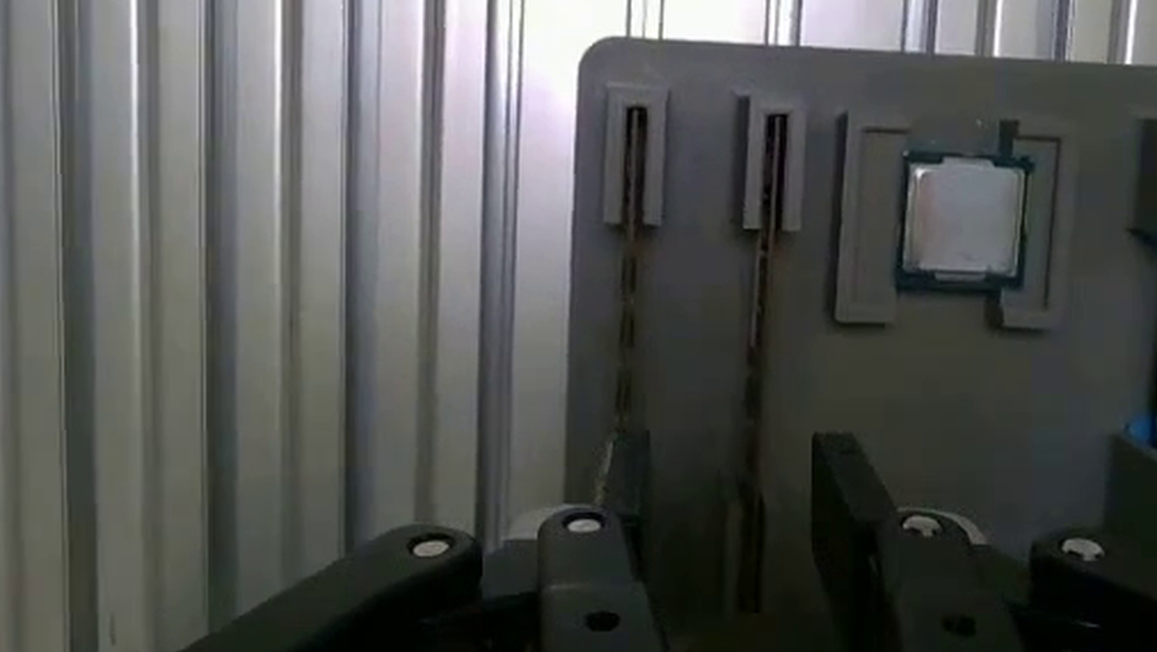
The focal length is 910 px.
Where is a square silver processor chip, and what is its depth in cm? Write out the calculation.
Pixel: (963, 200)
Edge pixels: (960, 280), (967, 158)
Apparent size = sqrt((967 - 960)^2 + (280 - 158)^2) = 122 px
Real size ≈ 3.3 cm
Distance from the camera = focal length * real size / apparent size = 910 * 3.3 / 122 = 24.6 cm
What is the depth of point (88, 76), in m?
0.249
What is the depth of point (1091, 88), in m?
0.252
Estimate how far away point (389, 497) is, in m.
0.263
